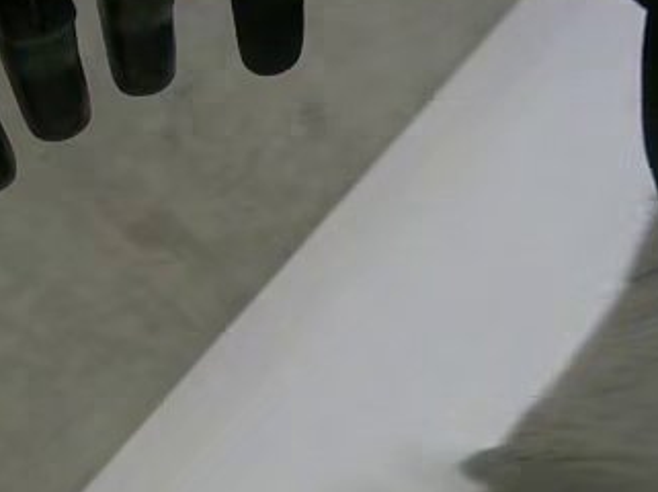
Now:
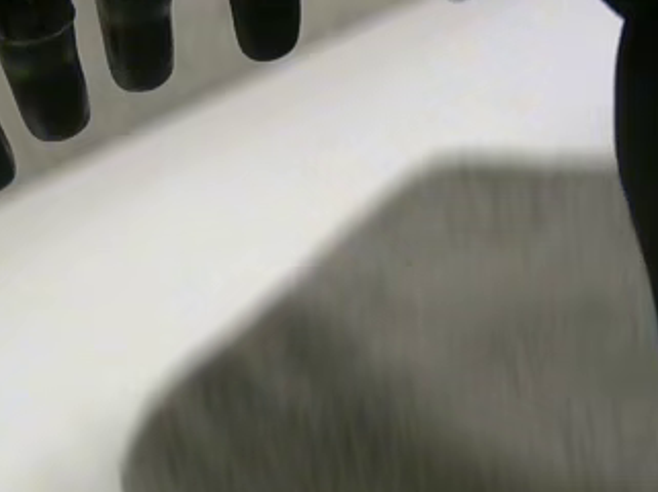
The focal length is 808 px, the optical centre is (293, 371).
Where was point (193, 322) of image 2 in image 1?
[420, 443]
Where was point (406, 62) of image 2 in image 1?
[506, 103]
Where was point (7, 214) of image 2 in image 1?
[191, 390]
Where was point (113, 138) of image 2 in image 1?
[257, 283]
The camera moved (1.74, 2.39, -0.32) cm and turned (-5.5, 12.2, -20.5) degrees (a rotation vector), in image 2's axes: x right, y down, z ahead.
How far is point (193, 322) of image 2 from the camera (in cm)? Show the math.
In image 1: (420, 443)
Lens distortion: small
Corrected for the turn = (420, 443) rotated by (5.5, -12.2, 20.5) degrees = (231, 375)
Parallax in y = 375 - 322 = 53 px
Pixels from centre = 375 - 371 = 4 px
Depth = (focal length * move down - pixels from centre * move ahead) / parallax = (808 * 2.39 - 4 * (-0.32)) / 53 = (1931.12 - (-1.28)) / 53 = 1932.4 / 53 = 36.5 cm
